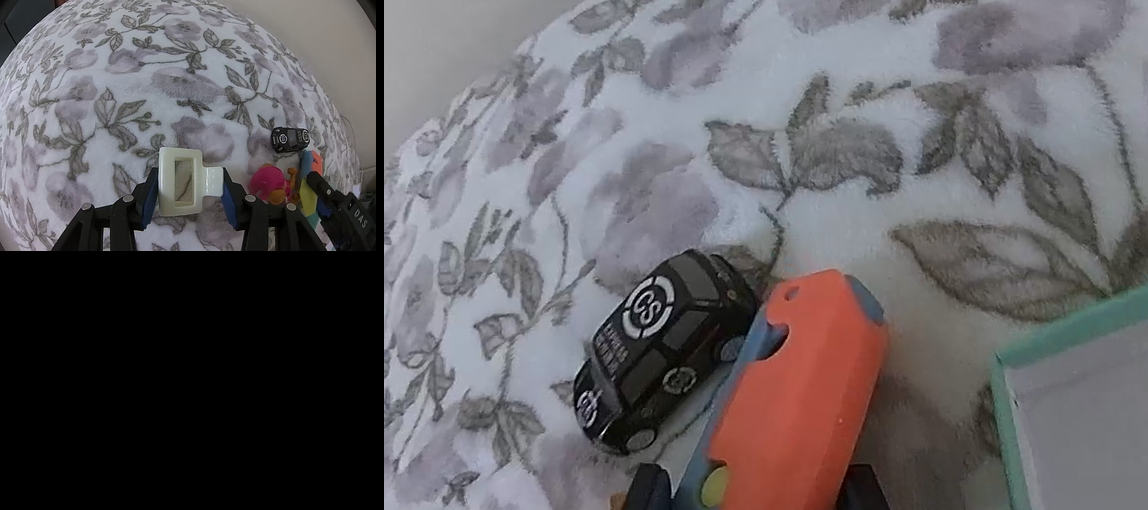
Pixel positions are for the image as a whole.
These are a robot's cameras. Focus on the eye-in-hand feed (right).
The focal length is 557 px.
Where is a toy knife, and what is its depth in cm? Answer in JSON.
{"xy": [792, 419], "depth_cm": 11.1}
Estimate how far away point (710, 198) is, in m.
0.19
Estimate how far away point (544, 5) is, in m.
0.33
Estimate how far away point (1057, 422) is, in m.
0.11
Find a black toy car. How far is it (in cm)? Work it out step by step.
Location: (662, 361)
Endpoints: (615, 309), (696, 386)
Apparent size = sqrt((696 - 615)**2 + (386 - 309)**2) = 112 px
Physical size ~ 3.4 cm
Depth = focal length * physical size / apparent size = 557 * 3.4 / 112 = 16.9 cm
